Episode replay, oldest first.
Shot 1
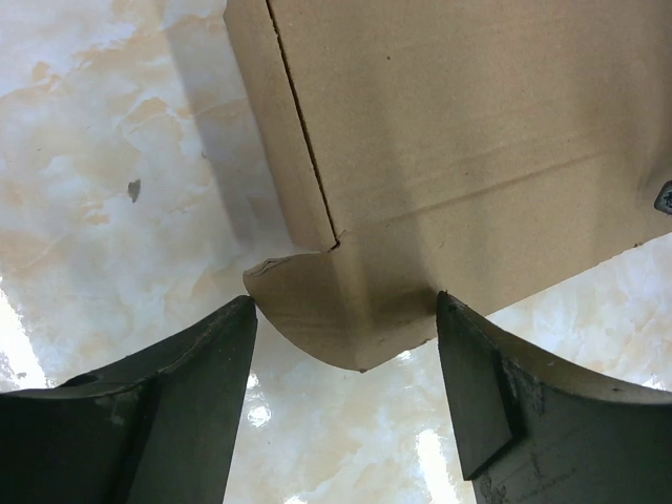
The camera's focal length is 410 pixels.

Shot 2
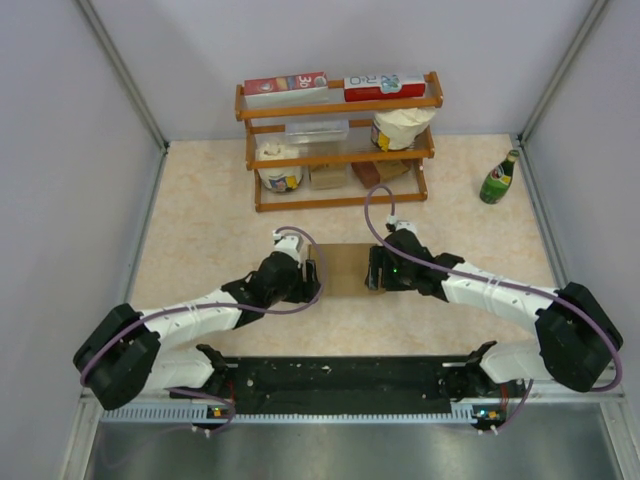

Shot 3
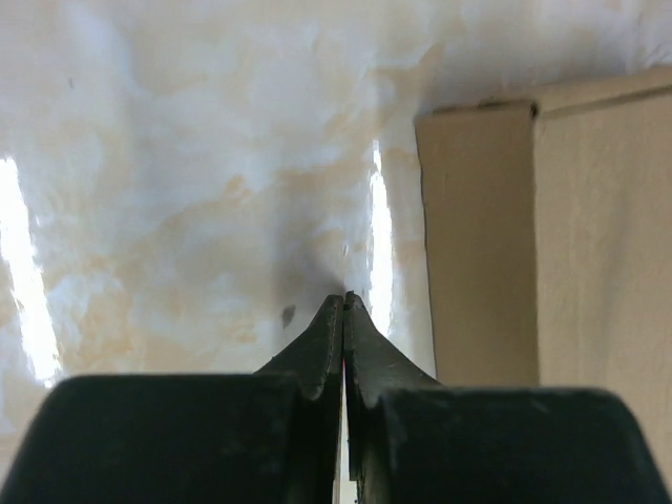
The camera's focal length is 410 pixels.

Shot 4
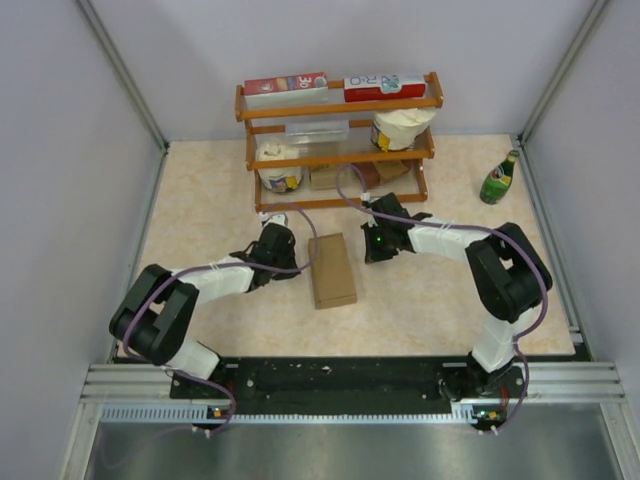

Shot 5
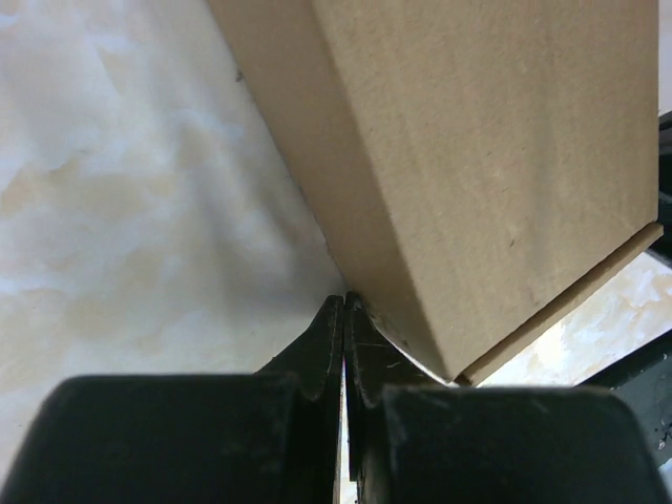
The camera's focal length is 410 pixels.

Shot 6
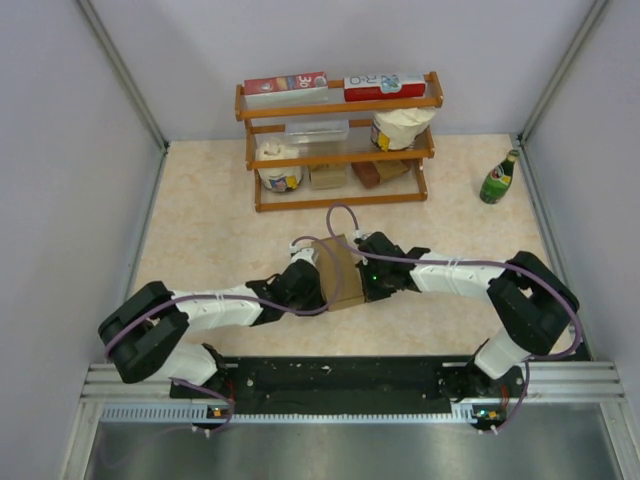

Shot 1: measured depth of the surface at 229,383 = 11.6 centimeters
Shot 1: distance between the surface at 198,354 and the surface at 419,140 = 9.3 centimeters
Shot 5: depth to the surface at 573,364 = 23.9 centimeters
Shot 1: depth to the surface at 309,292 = 13.6 centimeters
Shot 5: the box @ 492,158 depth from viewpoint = 10.0 centimeters
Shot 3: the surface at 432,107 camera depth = 14.4 centimeters
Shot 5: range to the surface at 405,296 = 11.1 centimeters
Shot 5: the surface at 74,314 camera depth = 11.4 centimeters
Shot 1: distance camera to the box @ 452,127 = 13.8 centimeters
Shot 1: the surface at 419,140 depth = 13.4 centimeters
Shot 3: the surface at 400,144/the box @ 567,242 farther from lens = The surface at 400,144
